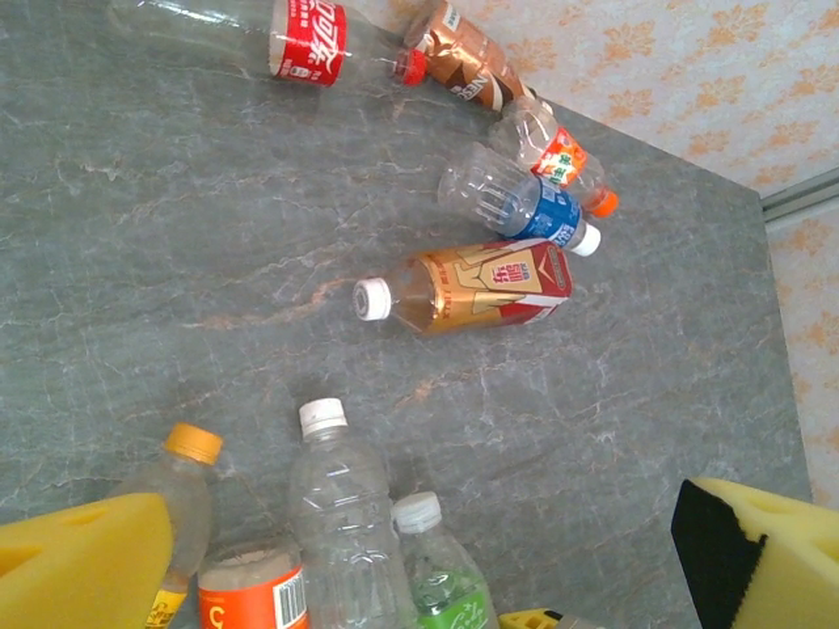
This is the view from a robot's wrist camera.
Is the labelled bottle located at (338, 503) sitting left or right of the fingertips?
left
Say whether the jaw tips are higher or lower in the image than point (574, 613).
higher
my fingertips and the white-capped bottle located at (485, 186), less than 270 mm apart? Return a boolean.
false
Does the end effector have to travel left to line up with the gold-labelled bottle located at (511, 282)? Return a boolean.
false
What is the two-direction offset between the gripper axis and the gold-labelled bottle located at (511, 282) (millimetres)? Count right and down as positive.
71, 81
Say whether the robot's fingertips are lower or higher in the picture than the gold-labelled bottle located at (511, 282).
lower
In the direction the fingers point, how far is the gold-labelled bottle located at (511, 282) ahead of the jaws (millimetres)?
308
